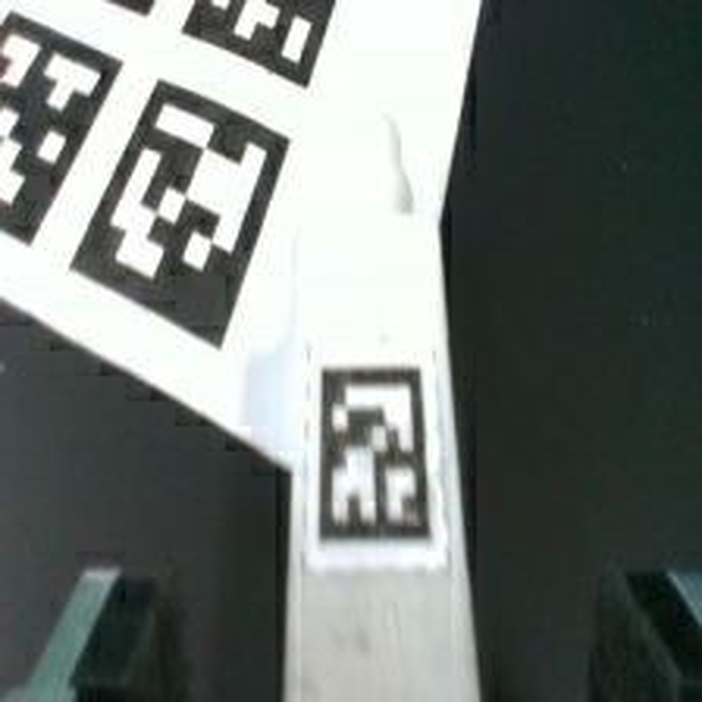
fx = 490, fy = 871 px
How far into the scene is point [32, 29], counting from the camera? Report lengths in centimeters.

17.2 cm

Compute the depth of point [603, 559] in camera coordinates. Report lengths in centimeters.

11.8 cm

Which has the larger distance to the camera, point [189, 625] or point [239, 29]?

Point [239, 29]

